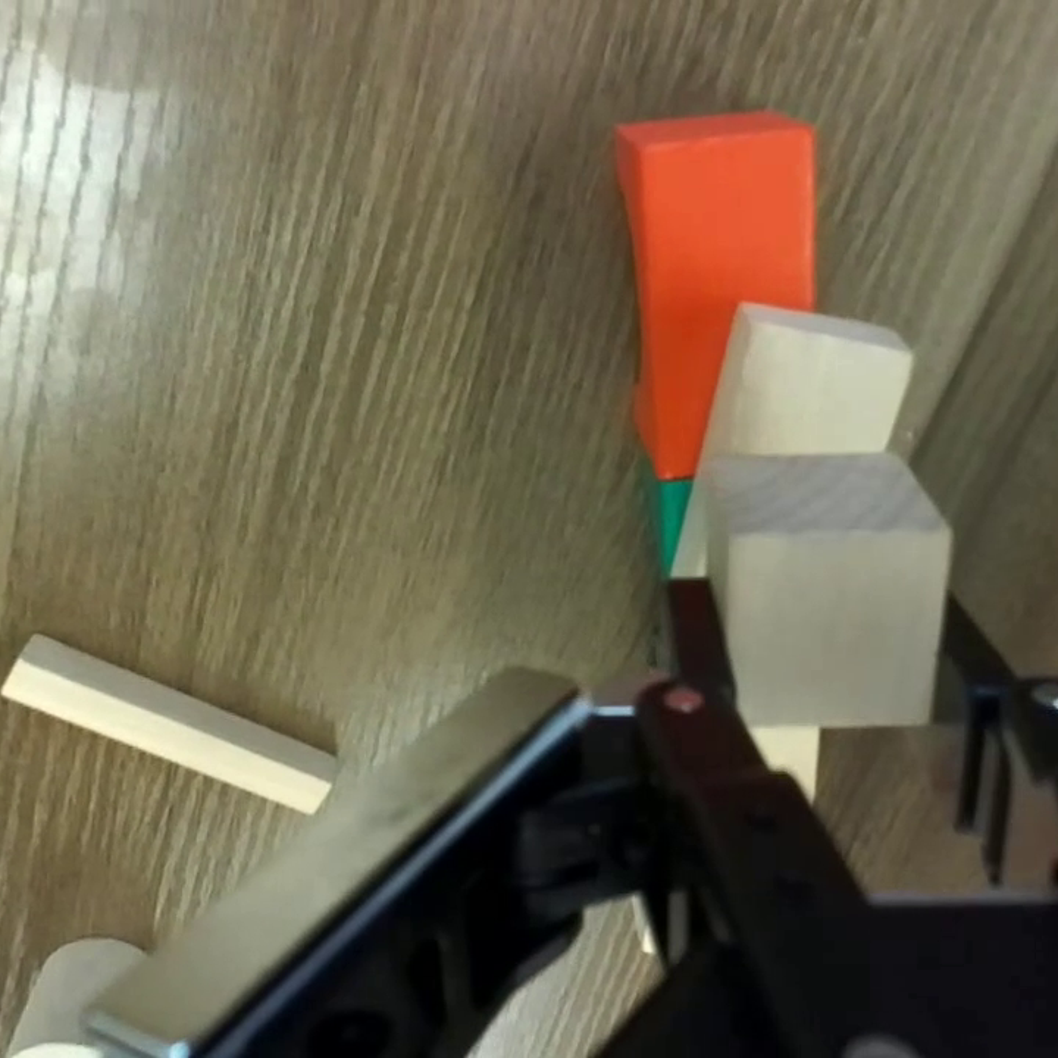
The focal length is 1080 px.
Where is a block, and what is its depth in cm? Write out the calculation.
Position in the image: (716, 174)
Endpoints: (639, 301), (814, 289)
Span in the image = sqrt((814 - 639)**2 + (301 - 289)**2) = 175 px
Physical span ~ 3.0 cm
Distance from the camera = focal length * physical span / span in the image = 1080 * 3.0 / 175 = 18.5 cm
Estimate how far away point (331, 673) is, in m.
0.240
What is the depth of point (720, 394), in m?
0.186
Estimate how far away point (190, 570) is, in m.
0.224
